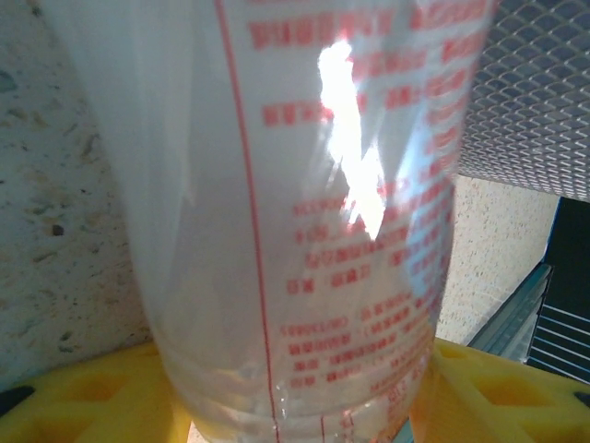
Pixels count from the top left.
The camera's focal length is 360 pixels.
true distance the point at <37, 365> to the point at <351, 262>: 6.3 centimetres
the point at <555, 320> depth value: 49.2 centimetres
the point at <181, 383> z distance from camera: 6.9 centimetres
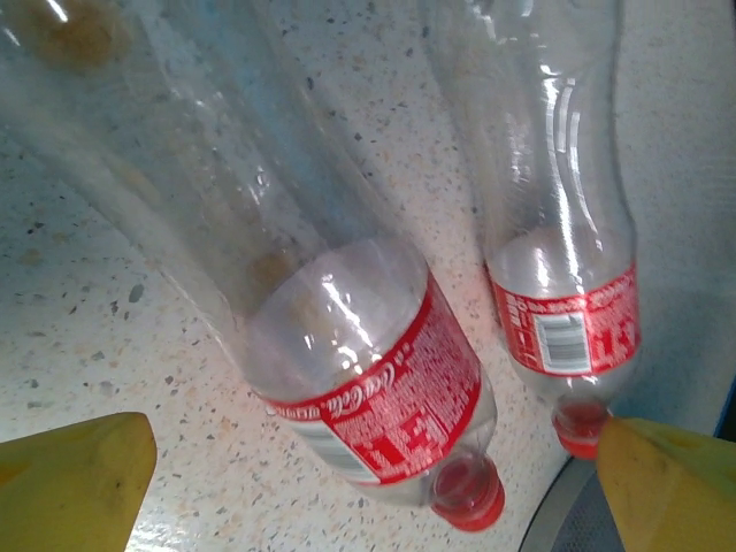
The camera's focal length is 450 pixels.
true distance the point at <430, 198> to the point at <615, 451>: 12.7 centimetres
the point at <160, 474> depth value: 14.0 centimetres
the point at <82, 212> z distance from camera: 11.6 centimetres
